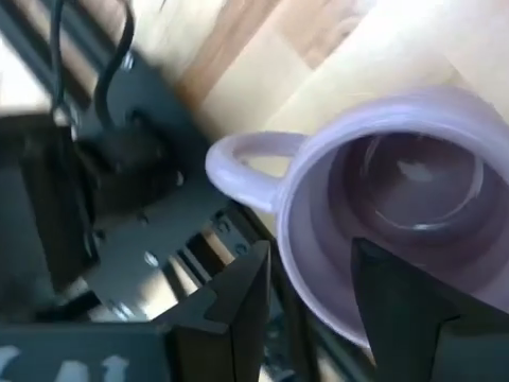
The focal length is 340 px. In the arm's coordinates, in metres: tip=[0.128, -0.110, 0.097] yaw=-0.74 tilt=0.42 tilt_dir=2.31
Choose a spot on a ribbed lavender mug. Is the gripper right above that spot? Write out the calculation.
Ribbed lavender mug: pixel (418, 176)
Where the gripper would land: (364, 182)
Error right in the image ≈ 0.026 m
Error up in the image ≈ 0.005 m
Image right, in the arm's axes = (cos(yaw), sin(yaw)) = (cos(-0.74), sin(-0.74)) = (0.738, -0.674)
Image up, in the arm's axes = (-sin(yaw), cos(yaw)) = (0.674, 0.738)
Move = error right × image right + error up × image up = 0.026 × (0.738, -0.674) + 0.005 × (0.674, 0.738) = (0.023, -0.014) m
Goal = tip + move = (0.128, -0.110) + (0.023, -0.014) = (0.151, -0.124) m
Length of the move = √(0.023² + (-0.014)²) = 0.027 m
Lined up (within 0.02 m)? 0.027 ≥ 0.02, so no
